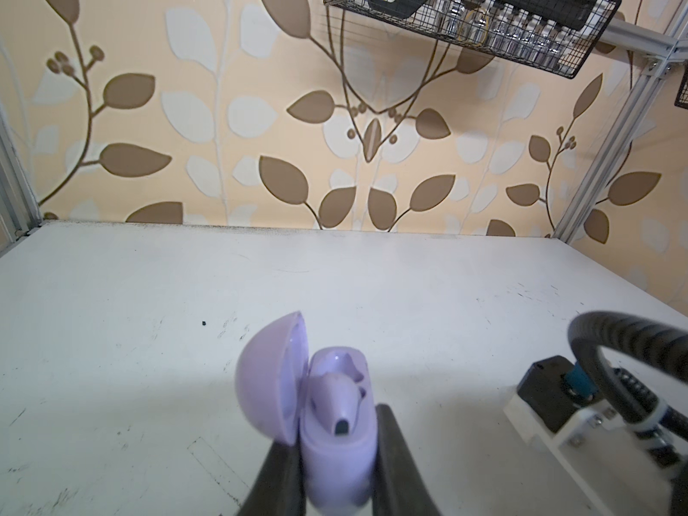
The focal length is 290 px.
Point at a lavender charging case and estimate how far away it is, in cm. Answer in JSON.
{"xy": [307, 403], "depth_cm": 7.7}
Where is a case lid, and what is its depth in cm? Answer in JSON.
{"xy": [273, 360], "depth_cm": 7.7}
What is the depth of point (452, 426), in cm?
28.5
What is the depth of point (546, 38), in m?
0.389
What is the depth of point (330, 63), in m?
0.488
